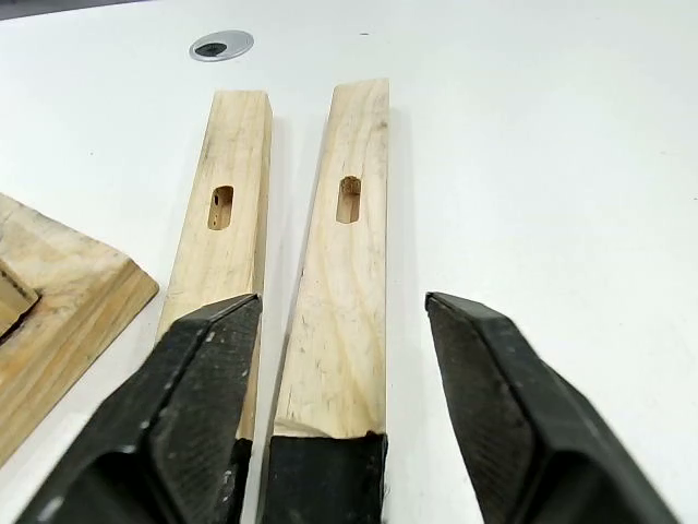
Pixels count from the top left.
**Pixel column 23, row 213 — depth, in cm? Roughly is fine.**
approx. 16 cm

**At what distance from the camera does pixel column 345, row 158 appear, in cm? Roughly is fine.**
approx. 17 cm

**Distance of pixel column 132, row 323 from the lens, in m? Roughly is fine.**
approx. 0.15 m

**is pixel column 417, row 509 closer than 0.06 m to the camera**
no

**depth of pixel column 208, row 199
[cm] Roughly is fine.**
approx. 17 cm

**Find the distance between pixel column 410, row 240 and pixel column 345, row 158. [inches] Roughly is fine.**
approx. 2 in

